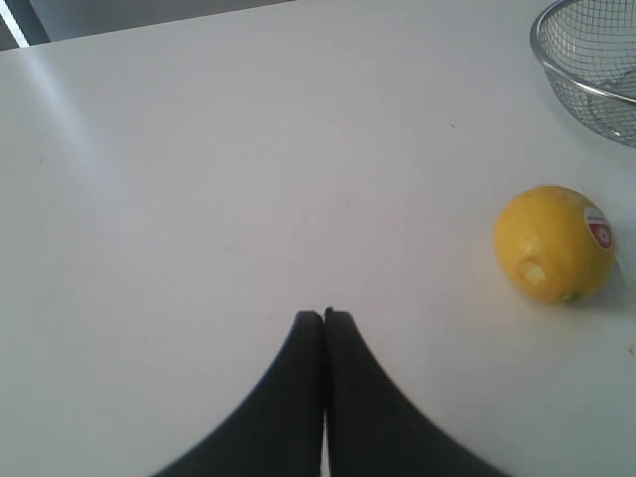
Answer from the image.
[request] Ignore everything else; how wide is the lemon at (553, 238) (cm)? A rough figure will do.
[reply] About 6 cm across.
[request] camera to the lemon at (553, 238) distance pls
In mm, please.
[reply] 237 mm from the camera.
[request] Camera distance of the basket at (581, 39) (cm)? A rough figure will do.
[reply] Roughly 41 cm.
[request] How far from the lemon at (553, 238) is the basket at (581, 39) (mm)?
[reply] Close to 262 mm.
